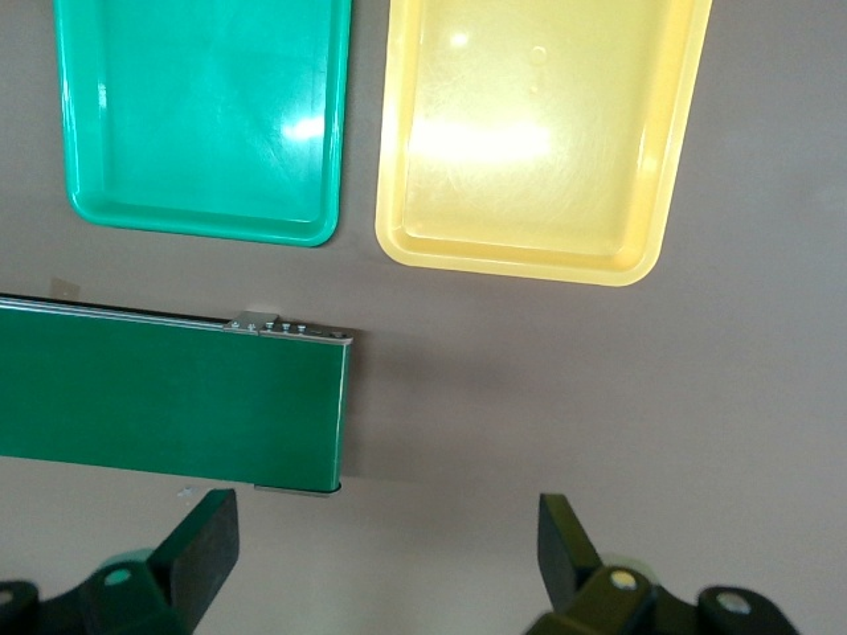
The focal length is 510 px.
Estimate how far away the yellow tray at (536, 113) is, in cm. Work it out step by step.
True size ≈ 26.5 cm
Edge pixels: (382, 123), (681, 144)
Size in pixels = √((681 − 382)² + (144 − 123)²) = 300 px
Depth = focal length × true size / size in pixels = 510 × 26.5 / 300 = 45.0 cm
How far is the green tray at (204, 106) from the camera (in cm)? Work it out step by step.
True size ≈ 25.2 cm
Edge pixels: (64, 123), (343, 123)
Size in pixels = 343 − 64 = 279 px
Depth = focal length × true size / size in pixels = 510 × 25.2 / 279 = 46.1 cm
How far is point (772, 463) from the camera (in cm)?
55.6
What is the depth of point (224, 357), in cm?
46.1
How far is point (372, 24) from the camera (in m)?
0.455
